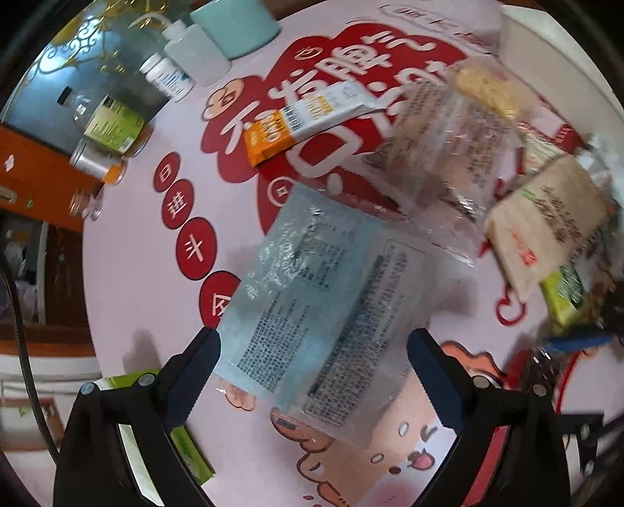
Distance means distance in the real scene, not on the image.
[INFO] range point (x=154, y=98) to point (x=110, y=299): 37 centimeters.
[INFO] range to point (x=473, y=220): 11 centimeters.
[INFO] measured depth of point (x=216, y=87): 26 centimeters.
